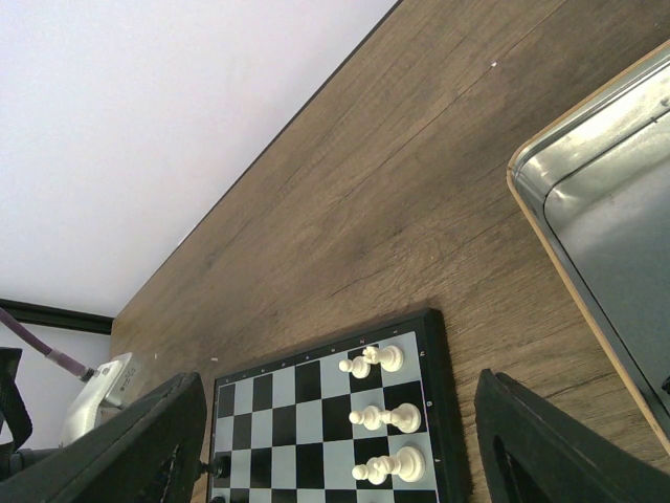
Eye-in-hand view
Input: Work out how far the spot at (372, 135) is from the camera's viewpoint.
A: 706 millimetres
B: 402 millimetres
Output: B
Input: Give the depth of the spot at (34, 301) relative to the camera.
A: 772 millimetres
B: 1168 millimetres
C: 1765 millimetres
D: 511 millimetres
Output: A
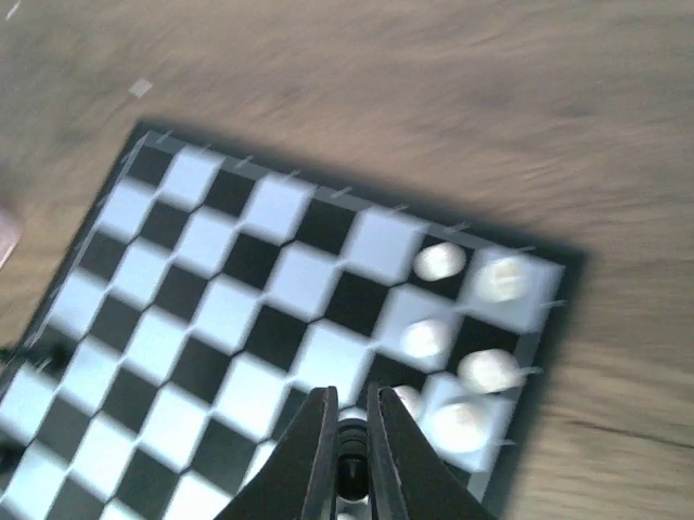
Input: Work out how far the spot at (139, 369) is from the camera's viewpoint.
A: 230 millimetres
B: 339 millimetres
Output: A
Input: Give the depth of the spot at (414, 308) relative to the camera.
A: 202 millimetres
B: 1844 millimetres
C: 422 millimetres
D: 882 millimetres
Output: A
